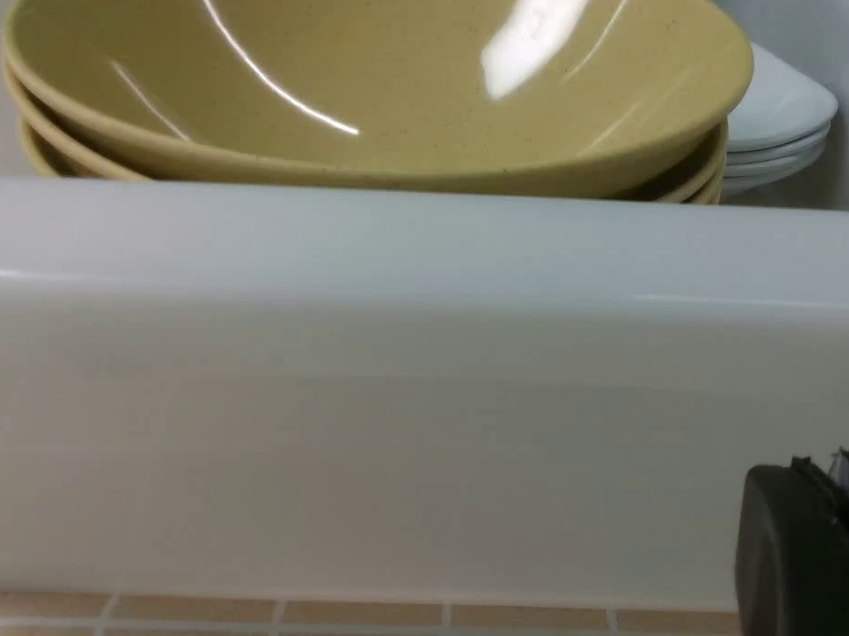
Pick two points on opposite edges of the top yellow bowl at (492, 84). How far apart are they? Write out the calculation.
True span ≈ 18.2 cm
Edge pixels: (26, 86), (746, 86)
Span in pixels = 746 − 26 = 720 px
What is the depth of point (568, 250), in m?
0.137
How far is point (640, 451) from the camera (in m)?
0.173
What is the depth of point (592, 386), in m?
0.145
